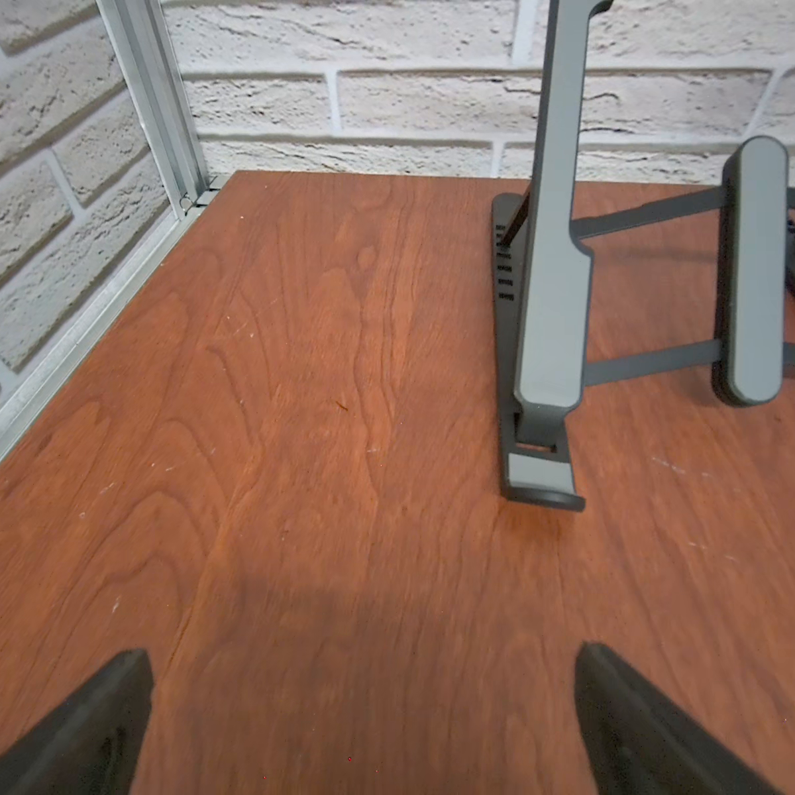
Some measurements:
The distance separating the dark grey metal stand at column 544, row 302 from the fingertips is 15.9 centimetres.
